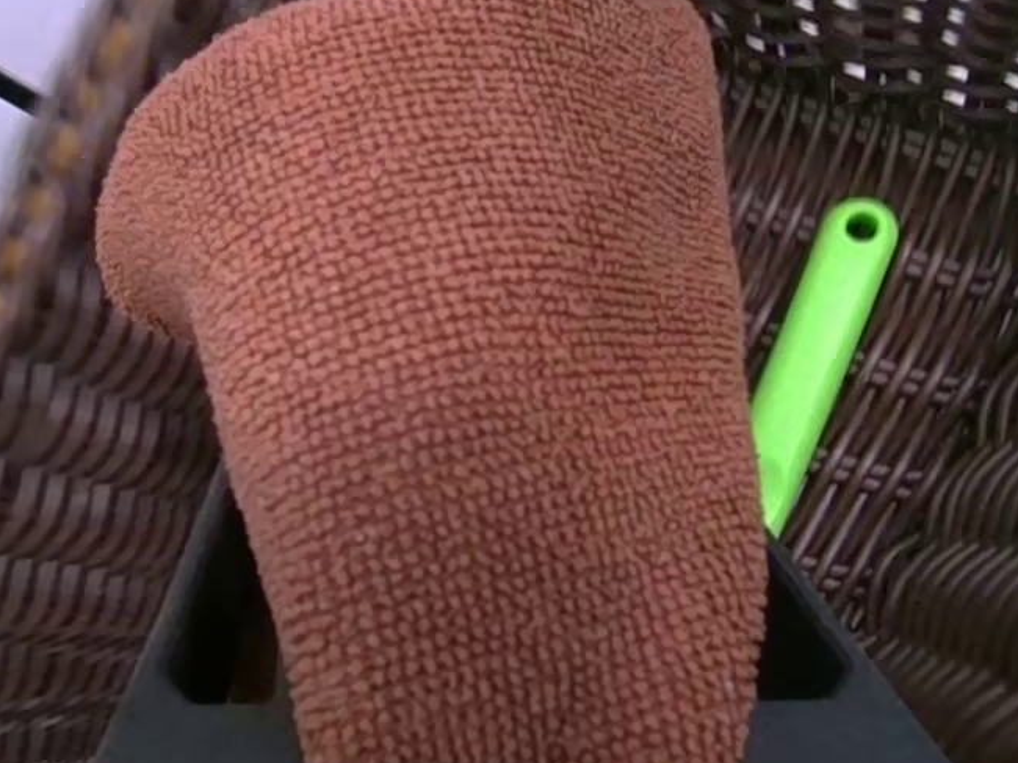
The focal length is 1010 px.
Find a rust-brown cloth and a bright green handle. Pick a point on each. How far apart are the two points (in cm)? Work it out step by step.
Rust-brown cloth: at (448, 329), depth ≈ 7.1 cm
Bright green handle: at (816, 343), depth ≈ 20.1 cm
Offset in the image plane ≈ 8.2 cm
Depth offset = 20.1 - 7.1 = 13.0 cm
Total distance = sqrt(offset in the image plane^2 + depth offset^2) = sqrt(8.2^2 + 13.0^2) = 15.4 cm
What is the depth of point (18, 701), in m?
0.224
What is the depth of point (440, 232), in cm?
7.1
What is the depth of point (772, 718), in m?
0.082
